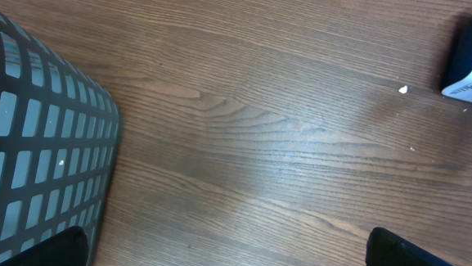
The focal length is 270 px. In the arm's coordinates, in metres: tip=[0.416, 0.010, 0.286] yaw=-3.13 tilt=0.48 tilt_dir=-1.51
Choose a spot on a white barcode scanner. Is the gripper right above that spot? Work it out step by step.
White barcode scanner: at (463, 81)
Spot straight below the gripper: (227, 175)
Gap right in the image ~ 0.291 m
Gap up in the image ~ 0.126 m
Image right, in the arm's axes = (cos(yaw), sin(yaw)) = (cos(-3.13), sin(-3.13)) = (-1.000, -0.012)
Image up, in the arm's axes = (-sin(yaw), cos(yaw)) = (0.012, -1.000)
Move = gap right * image right + gap up * image up = 0.291 * (-1.000, -0.012) + 0.126 * (0.012, -1.000) = (-0.289, -0.129) m
Goal = tip + move = (0.416, 0.010) + (-0.289, -0.129) = (0.127, -0.119) m
Distance to move = sqrt((-0.289)**2 + (-0.129)**2) = 0.316 m
Lined up (within 0.02 m)? 0.316 >= 0.02, so no
